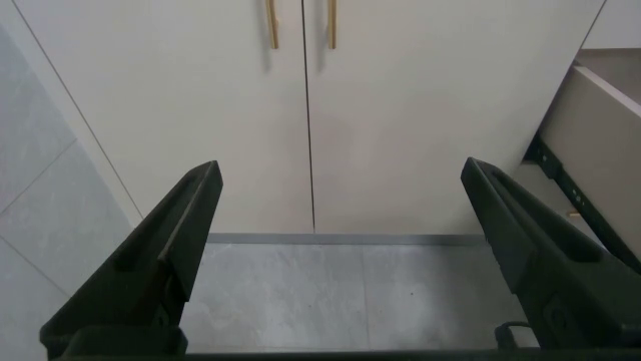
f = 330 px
Depth-wise, which is further back, the spot at pixel (x=475, y=124) or the spot at pixel (x=315, y=16)? Reply in plain English.

As for the spot at pixel (x=475, y=124) and the spot at pixel (x=315, y=16), the farther away is the spot at pixel (x=475, y=124).

What's the depth of the spot at pixel (x=140, y=165) in this frame? Reply in plain English.

In this image, the depth of the spot at pixel (x=140, y=165) is roughly 634 mm.

From the viewpoint of this shot, is the spot at pixel (x=634, y=209) under 600 mm away? True or false?

true

Tell me if the spot at pixel (x=413, y=288) is beyond 400 mm from the camera. True or false?

true

